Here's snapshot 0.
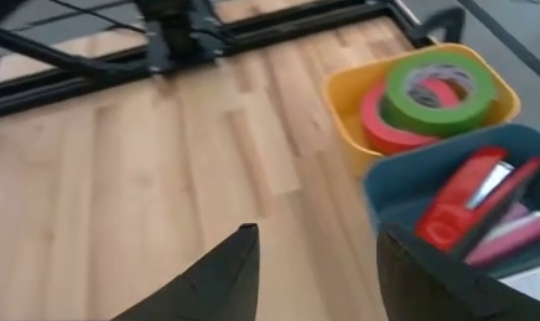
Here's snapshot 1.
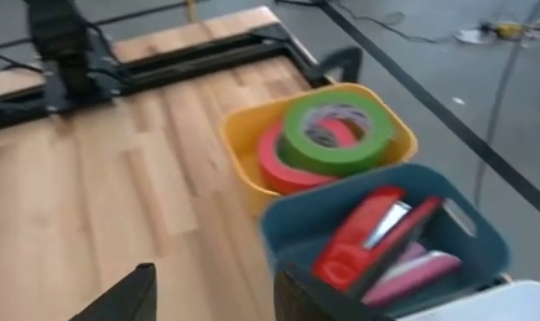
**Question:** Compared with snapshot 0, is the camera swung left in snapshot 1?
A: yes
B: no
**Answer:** B

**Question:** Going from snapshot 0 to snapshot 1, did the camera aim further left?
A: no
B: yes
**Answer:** A

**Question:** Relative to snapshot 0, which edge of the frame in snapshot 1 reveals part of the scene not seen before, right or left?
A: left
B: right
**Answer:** B

